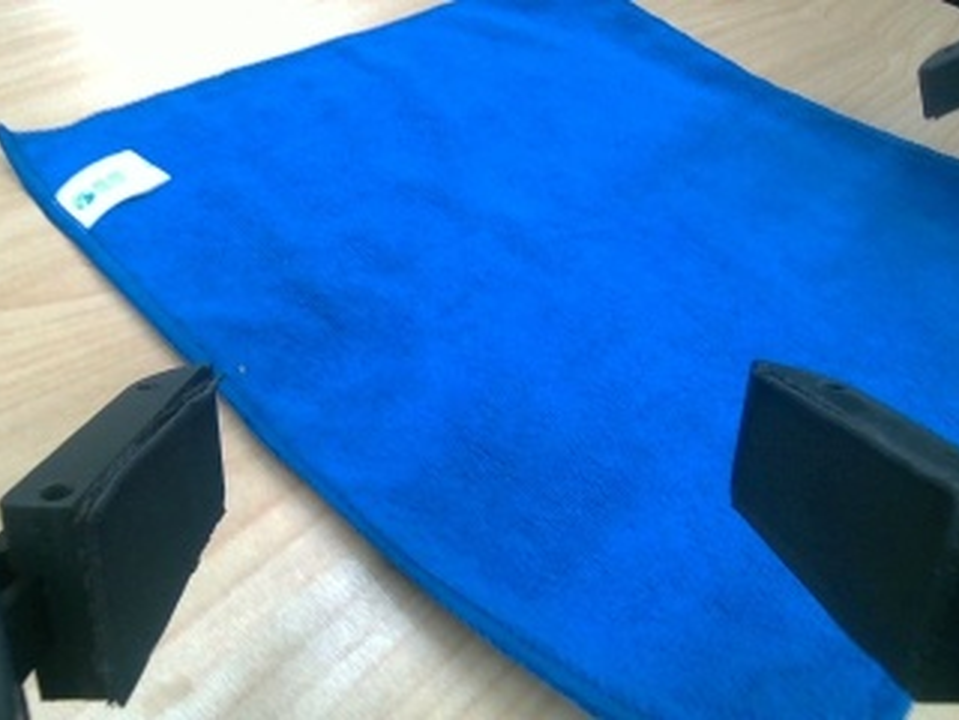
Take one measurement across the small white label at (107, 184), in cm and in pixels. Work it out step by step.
True size ≈ 3.2 cm
Opposite edges: (67, 209), (147, 162)
Size in the image = √((147 - 67)² + (209 - 162)²) = 93 px
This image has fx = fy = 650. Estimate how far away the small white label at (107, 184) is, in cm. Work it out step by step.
Depth = focal length × true size / size in the image = 650 × 3.2 / 93 = 22.4 cm
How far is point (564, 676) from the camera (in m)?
0.143
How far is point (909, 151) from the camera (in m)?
0.289
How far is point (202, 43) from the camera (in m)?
0.288
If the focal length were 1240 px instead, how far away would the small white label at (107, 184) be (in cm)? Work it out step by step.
Depth = focal length × true size / size in the image = 1240 × 3.2 / 93 = 42.7 cm
